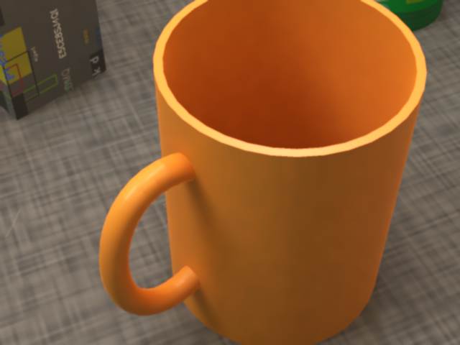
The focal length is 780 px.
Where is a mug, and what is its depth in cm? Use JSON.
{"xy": [266, 206], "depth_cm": 24.6}
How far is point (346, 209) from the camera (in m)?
0.25
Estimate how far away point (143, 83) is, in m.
0.42
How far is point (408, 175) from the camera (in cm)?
37.6
